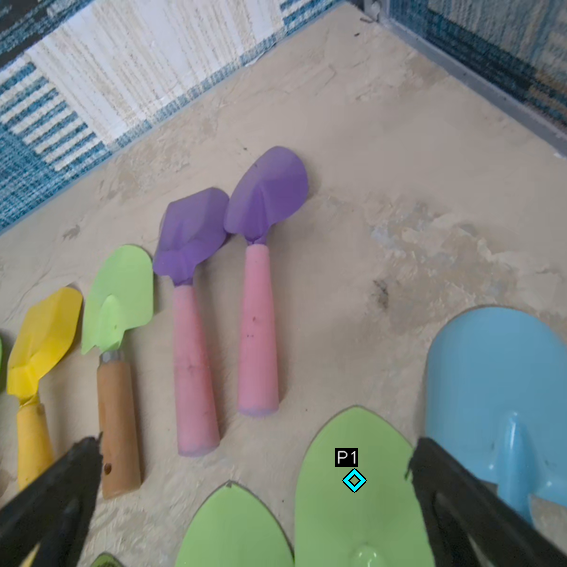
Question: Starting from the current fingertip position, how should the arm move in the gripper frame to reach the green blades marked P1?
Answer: 5.2 cm to the right; 8.0 cm down; 4.8 cm forward

